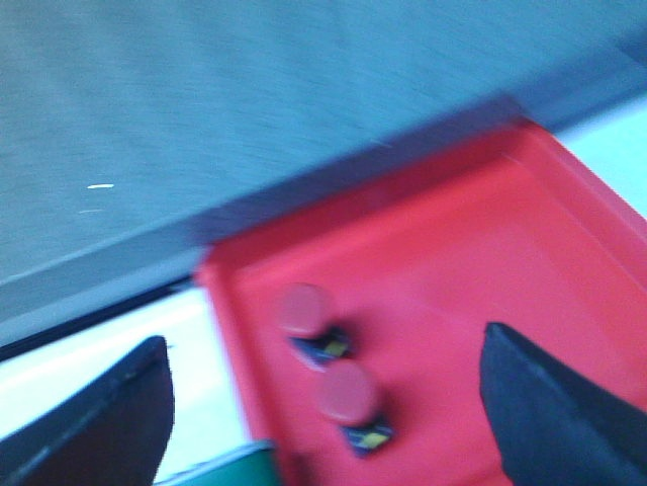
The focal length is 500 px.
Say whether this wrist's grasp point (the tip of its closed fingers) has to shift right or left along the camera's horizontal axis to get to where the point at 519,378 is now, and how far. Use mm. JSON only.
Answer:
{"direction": "right", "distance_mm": 34}

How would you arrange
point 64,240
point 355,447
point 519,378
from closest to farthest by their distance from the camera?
point 519,378, point 355,447, point 64,240

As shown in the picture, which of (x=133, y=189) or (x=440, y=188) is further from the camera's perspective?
(x=440, y=188)

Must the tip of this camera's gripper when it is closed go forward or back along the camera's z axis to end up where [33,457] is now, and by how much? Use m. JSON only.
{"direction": "back", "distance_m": 0.048}

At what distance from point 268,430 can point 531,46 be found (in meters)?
0.359

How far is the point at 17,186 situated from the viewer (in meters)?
0.407

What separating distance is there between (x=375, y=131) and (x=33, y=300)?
284mm

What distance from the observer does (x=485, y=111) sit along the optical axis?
0.396 metres

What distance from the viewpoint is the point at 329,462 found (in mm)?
336

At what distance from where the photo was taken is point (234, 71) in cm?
45.3

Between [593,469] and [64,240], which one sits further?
[64,240]

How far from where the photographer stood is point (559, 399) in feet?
0.264

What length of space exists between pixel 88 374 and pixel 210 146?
209mm

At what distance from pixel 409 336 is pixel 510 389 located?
0.285 meters

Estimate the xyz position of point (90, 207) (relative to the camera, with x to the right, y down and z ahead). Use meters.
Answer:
(-0.174, -0.018, 0.380)

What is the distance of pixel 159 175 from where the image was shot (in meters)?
0.389

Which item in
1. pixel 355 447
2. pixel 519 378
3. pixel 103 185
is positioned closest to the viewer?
pixel 519 378

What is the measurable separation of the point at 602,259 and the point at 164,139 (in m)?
0.361

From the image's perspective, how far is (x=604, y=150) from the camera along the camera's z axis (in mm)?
441

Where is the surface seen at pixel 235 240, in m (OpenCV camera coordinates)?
(-0.070, 0.007, 0.405)

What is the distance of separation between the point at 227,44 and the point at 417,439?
382mm

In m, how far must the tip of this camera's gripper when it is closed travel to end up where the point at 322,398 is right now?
0.181

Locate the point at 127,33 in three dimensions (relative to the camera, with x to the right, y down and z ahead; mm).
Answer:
(-200, -204, 521)

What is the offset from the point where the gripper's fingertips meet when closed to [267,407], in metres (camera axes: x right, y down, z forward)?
(-0.040, 0.091, 0.233)

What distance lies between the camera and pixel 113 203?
37.9 centimetres

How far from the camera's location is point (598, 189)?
0.392 metres

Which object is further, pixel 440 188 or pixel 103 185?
pixel 440 188
